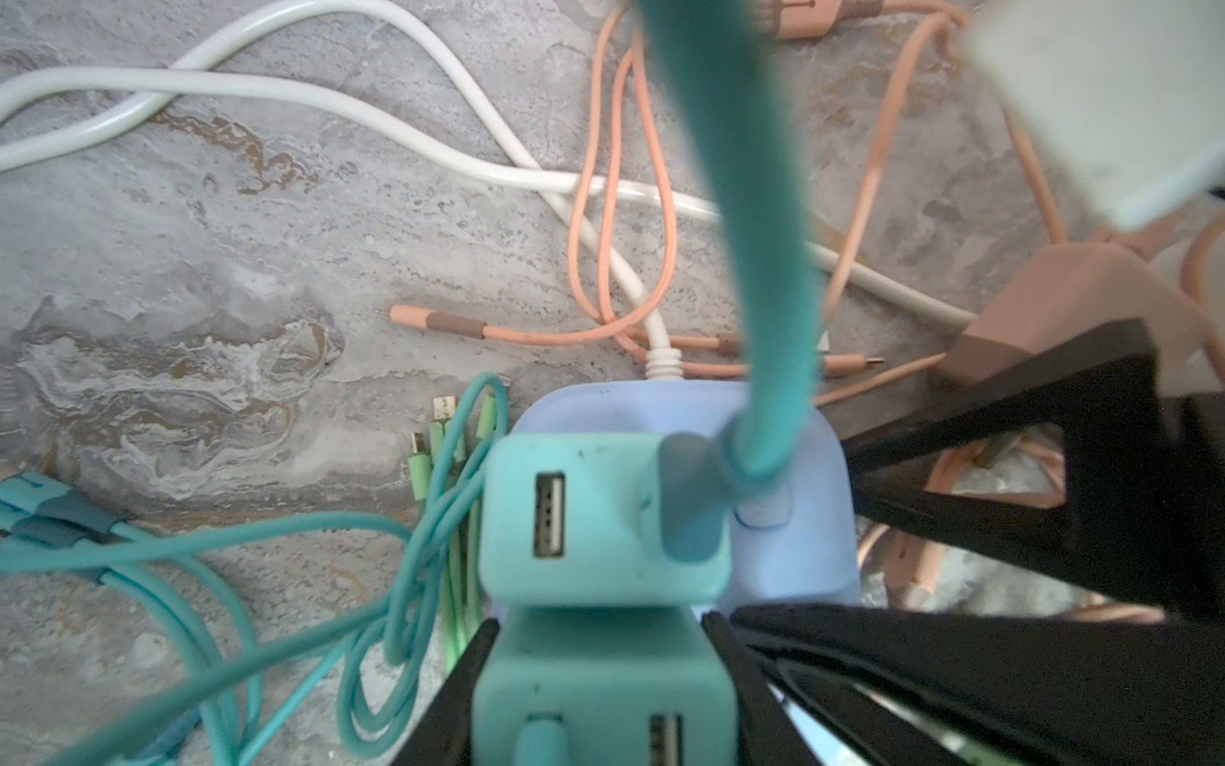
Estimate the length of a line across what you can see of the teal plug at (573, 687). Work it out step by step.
Actual size ≈ 3.8 cm
Endpoints: (476, 687), (733, 687)
Apparent size = 733 - 476 = 257 px
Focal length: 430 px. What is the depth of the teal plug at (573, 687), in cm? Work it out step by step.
Depth = focal length · actual size / apparent size = 430 · 3.8 / 257 = 6.4 cm
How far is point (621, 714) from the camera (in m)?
0.063
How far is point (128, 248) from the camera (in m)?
0.148
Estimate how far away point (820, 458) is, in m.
0.120
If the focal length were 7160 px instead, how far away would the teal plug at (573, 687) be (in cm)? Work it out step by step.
Depth = focal length · actual size / apparent size = 7160 · 3.8 / 257 = 105.9 cm
